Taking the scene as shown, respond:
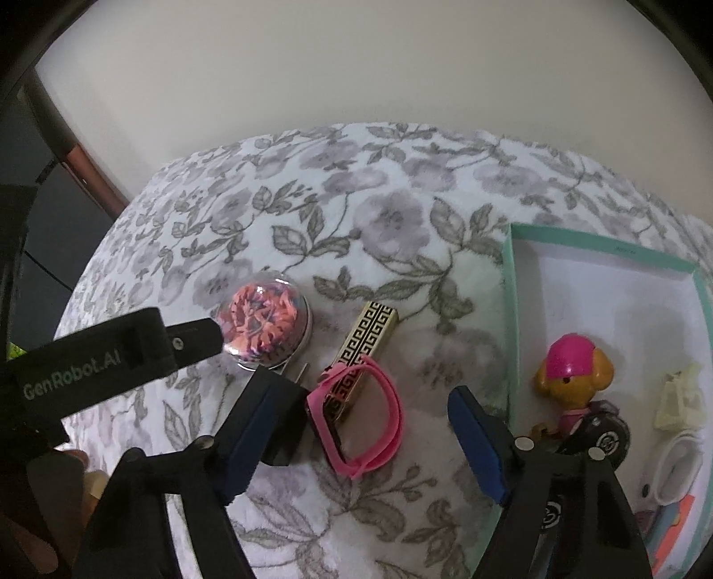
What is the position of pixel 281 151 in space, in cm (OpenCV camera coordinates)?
(-11.3, -23.2, 33.0)

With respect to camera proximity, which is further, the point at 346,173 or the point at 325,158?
the point at 325,158

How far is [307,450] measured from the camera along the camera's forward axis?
0.500 ft

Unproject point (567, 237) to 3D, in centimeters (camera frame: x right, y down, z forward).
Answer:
(14.8, -5.5, 15.1)

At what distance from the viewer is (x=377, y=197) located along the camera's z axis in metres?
0.23

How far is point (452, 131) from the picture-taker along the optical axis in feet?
0.89

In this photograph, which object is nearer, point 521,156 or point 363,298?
point 363,298

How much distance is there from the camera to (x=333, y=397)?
150 mm

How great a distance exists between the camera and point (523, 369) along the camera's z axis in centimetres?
14.3

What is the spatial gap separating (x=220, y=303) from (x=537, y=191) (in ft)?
1.03

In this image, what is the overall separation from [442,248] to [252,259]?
6.63 inches

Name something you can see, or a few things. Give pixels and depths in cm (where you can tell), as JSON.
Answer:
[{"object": "gold-and-black patterned bar", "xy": [367, 338], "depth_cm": 16.2}, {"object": "white cord", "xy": [673, 467]}, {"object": "pink cap", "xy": [570, 356], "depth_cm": 10.7}, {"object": "dome", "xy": [264, 323], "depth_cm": 17.1}, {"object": "teal box", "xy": [512, 311], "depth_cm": 14.0}, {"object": "block", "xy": [284, 441], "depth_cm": 13.8}]

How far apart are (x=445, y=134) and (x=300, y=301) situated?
26.8cm

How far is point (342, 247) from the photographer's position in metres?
0.22

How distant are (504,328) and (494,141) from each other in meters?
0.24

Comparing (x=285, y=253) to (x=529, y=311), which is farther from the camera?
(x=285, y=253)

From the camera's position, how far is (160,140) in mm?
482

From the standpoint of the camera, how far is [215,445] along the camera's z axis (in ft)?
0.23
